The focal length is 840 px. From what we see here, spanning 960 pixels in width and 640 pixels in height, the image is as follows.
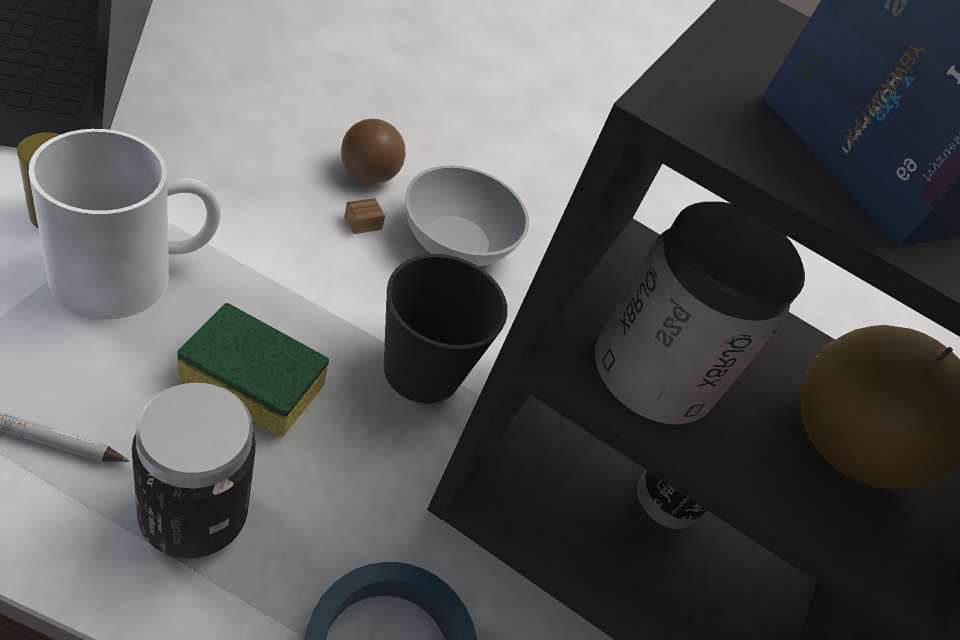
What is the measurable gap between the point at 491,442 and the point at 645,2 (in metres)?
0.789

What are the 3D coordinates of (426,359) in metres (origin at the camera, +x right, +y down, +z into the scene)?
(-0.036, 0.027, 0.566)

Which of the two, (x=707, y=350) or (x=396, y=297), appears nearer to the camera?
(x=707, y=350)

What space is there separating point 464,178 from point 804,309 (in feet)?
1.146

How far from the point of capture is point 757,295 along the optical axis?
0.366 metres

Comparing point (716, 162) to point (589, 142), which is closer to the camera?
point (716, 162)

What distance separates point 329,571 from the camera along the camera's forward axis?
0.521m

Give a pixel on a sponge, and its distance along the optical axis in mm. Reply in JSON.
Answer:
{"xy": [254, 366], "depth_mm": 563}

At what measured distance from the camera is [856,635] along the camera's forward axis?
19.24 inches

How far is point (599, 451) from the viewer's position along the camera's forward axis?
0.619 meters

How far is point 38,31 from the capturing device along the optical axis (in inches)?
29.61

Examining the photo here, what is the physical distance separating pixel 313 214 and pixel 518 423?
256 mm

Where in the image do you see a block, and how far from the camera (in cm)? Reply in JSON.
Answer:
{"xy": [364, 216], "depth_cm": 70.1}

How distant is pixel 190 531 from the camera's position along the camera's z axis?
471 millimetres

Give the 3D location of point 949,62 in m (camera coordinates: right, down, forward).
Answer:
(0.156, -0.086, 0.281)

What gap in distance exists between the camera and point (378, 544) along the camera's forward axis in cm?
54.0

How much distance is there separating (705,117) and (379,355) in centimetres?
36.2

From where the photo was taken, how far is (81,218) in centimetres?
52.0

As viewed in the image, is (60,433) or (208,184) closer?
(60,433)
